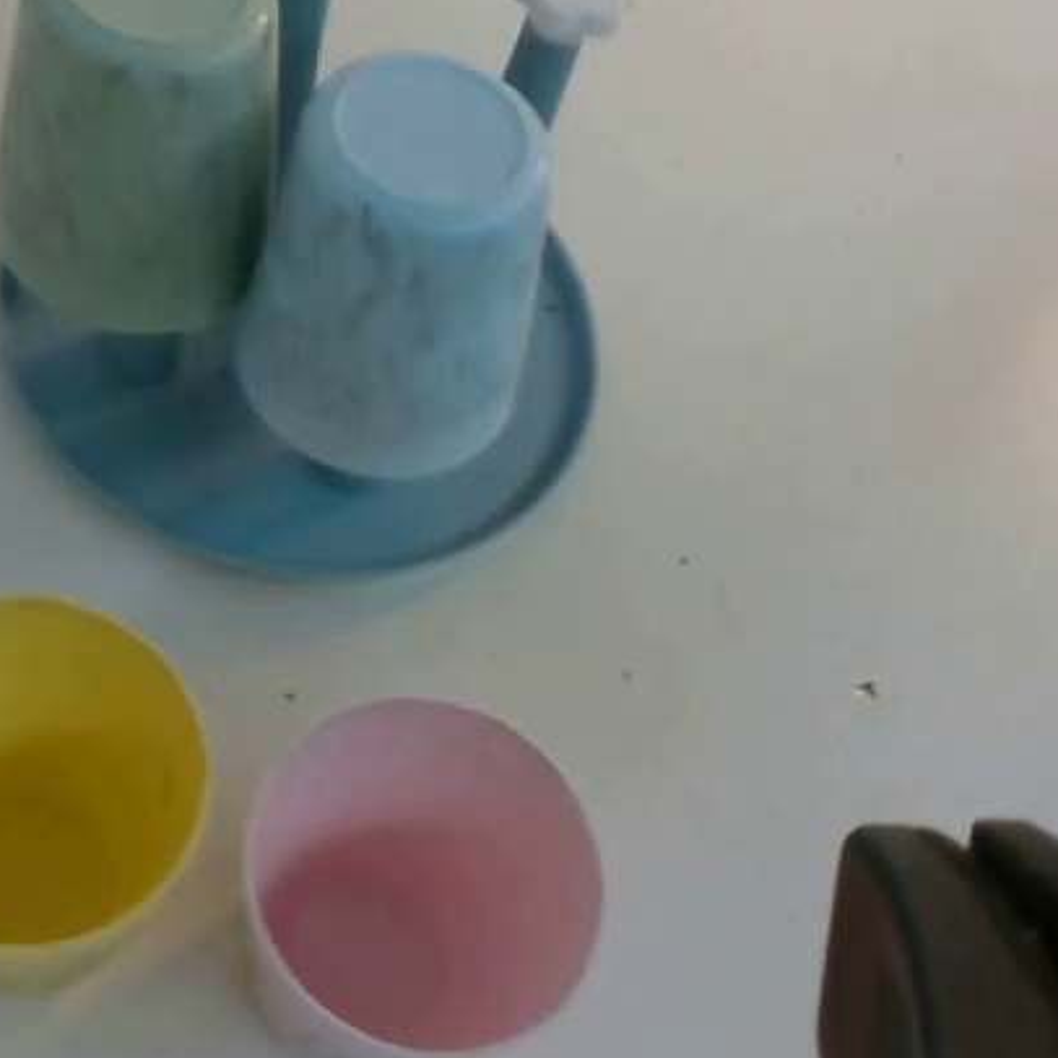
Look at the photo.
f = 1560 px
Counting sideways only, which of the yellow cup @ (19,781) or the pink cup @ (422,859) sits farther from the right side of the frame?
Answer: The yellow cup.
Reading the photo left to right like a line of English text, do you come to the yellow cup @ (19,781) after or before the photo's centre?
Answer: Before.
For a loop over y counting down from height-1 in top-left-origin pixel coordinates, which is reached first, the pink cup @ (422,859) or the light blue cup @ (383,334)?
Answer: The pink cup.
Turn the image a quarter turn anticlockwise: which of the light blue cup @ (383,334) or the pink cup @ (422,859) is then nearer the left-hand edge?
Answer: The light blue cup.
